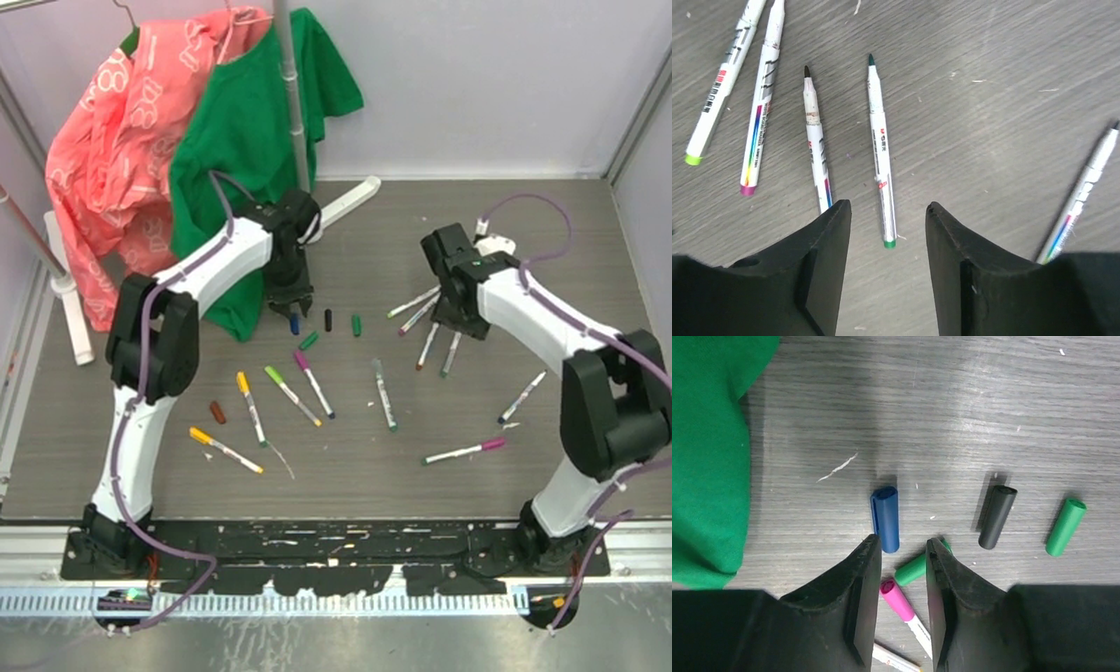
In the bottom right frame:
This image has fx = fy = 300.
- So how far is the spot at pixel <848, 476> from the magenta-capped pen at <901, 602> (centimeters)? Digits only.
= 10.1
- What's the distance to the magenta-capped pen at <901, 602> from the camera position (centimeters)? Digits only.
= 20.7
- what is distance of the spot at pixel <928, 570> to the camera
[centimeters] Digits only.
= 12.3
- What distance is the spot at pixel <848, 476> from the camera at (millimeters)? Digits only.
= 154
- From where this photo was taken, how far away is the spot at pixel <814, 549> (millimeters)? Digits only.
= 183
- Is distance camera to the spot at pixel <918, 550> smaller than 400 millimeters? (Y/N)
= Y.
